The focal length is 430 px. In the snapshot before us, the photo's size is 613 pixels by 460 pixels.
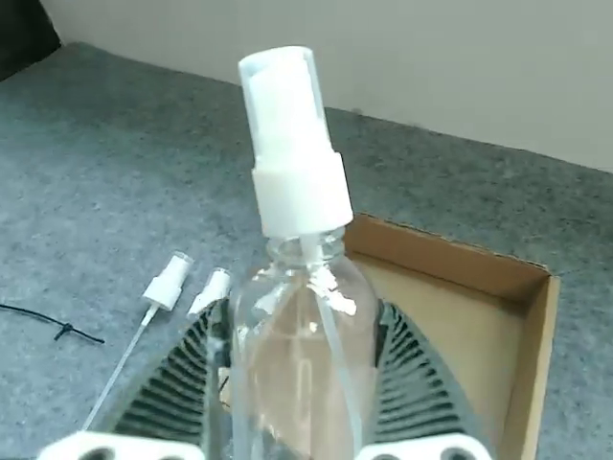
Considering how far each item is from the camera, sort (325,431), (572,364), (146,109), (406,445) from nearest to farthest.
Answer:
(406,445), (325,431), (572,364), (146,109)

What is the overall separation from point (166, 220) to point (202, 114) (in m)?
0.15

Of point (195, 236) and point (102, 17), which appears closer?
point (195, 236)

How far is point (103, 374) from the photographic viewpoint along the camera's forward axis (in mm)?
290

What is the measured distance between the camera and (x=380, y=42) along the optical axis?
383 millimetres

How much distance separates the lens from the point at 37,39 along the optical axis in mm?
581

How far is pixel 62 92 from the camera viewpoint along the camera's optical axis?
0.53 metres

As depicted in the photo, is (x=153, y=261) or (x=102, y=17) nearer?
(x=153, y=261)

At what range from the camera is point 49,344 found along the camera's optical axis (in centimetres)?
30.8

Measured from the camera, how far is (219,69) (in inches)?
19.78

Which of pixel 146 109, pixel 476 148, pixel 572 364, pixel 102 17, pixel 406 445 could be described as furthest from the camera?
pixel 102 17

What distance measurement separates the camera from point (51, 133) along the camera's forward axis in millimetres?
474

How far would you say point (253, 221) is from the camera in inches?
14.41

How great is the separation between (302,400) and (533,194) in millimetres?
320

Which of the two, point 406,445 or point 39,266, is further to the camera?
point 39,266

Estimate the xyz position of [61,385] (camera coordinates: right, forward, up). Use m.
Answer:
(-0.170, 0.287, -0.103)

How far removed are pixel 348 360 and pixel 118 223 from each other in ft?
1.08

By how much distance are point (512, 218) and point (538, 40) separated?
13.3 cm

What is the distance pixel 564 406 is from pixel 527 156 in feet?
0.72

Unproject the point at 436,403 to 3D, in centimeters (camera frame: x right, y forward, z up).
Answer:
(2.3, 8.3, -3.3)

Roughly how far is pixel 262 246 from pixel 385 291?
105mm

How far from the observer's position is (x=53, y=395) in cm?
28.3

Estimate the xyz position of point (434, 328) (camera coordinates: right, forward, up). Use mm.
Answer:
(78, 289, -65)
